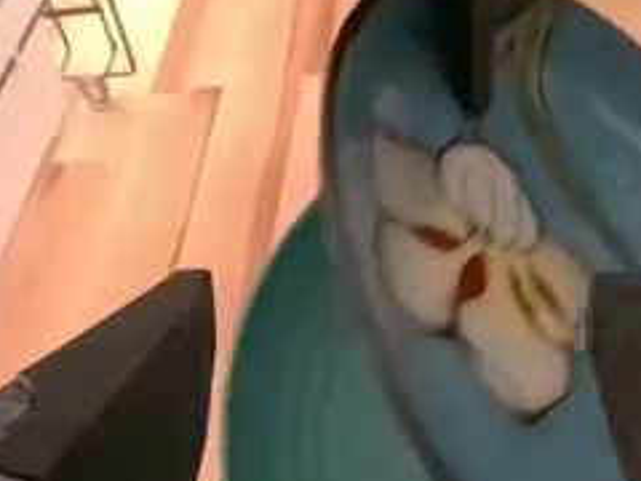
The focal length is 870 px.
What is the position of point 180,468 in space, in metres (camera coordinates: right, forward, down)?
(-0.015, 0.093, 0.024)

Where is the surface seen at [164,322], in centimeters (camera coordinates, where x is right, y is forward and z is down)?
(-1.6, 8.9, 0.8)

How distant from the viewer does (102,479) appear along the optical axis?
69mm

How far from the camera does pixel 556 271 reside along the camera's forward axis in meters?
0.233

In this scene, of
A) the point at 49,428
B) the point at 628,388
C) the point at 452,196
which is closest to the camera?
the point at 49,428

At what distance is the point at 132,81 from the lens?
1.550 ft

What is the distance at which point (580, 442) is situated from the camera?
20.1 cm

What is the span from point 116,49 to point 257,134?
121 millimetres

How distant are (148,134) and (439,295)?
0.278m

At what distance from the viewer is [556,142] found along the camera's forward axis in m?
0.258

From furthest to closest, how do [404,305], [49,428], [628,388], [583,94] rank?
[583,94], [404,305], [628,388], [49,428]

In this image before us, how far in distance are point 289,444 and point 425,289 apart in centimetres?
12.8

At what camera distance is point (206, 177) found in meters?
0.417

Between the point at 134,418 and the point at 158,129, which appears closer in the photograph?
the point at 134,418

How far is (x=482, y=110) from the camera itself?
0.249 m

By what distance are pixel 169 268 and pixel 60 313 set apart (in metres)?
0.053

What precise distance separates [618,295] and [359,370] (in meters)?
0.228

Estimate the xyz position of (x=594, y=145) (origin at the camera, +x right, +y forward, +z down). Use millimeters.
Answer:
(82, 258, -29)

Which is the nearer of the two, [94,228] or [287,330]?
[287,330]

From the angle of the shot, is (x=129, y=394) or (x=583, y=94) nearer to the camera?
(x=129, y=394)

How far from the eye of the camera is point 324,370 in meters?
0.321

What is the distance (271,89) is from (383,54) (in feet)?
0.735

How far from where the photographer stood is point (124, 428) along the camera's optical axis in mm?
73
